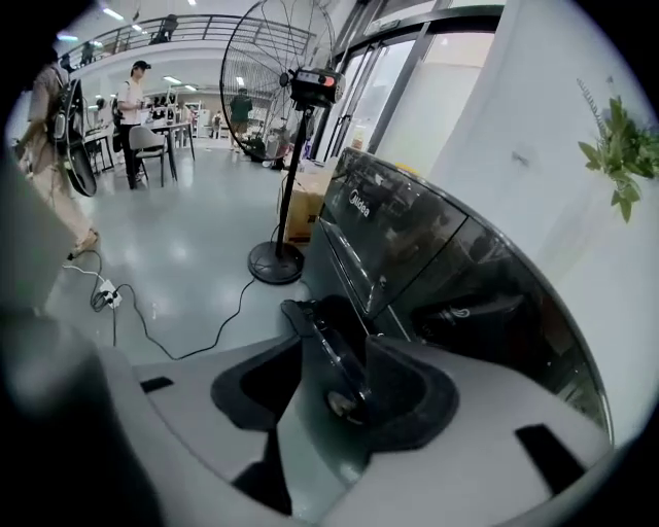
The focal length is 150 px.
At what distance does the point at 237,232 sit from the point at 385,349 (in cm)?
143.5

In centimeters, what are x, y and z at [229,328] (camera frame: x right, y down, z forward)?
(-53.4, 34.6, 67.9)

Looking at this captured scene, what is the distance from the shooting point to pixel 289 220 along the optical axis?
110.0 centimetres

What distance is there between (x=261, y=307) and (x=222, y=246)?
59.9cm

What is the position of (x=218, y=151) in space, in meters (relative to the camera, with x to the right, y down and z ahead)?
(-2.769, -2.665, 2.807)

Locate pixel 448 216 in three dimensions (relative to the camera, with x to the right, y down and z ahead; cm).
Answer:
(7.2, -2.8, 8.2)

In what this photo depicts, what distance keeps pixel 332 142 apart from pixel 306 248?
1.896m

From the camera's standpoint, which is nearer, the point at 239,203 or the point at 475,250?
the point at 475,250

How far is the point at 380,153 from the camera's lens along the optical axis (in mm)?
1380

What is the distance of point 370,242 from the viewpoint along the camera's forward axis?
5.81 inches

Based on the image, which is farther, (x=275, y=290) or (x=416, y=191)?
(x=275, y=290)

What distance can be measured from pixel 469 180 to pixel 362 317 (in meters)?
0.886

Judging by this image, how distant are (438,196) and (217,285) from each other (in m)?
1.076

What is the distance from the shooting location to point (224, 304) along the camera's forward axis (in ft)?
2.483

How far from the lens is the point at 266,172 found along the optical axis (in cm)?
246.5

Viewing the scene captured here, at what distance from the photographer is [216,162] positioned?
7.424 feet

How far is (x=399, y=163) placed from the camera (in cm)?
117.1

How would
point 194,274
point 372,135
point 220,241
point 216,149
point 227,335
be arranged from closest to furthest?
point 227,335
point 194,274
point 220,241
point 372,135
point 216,149

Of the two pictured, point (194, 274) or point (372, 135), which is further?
point (372, 135)

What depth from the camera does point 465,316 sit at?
0.257 ft

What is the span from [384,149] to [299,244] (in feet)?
4.132

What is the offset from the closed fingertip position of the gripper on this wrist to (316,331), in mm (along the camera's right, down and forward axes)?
(-13, 33, 73)

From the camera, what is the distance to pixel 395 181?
0.119m

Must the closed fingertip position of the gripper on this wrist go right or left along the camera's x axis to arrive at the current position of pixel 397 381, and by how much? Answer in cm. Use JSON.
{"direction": "right", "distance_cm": 3.9}

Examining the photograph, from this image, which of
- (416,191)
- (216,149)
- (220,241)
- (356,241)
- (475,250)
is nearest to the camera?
(475,250)

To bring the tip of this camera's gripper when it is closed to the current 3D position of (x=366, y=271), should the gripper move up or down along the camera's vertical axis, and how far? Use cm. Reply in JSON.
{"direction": "up", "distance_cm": 4.3}

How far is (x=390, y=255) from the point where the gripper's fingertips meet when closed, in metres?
0.082
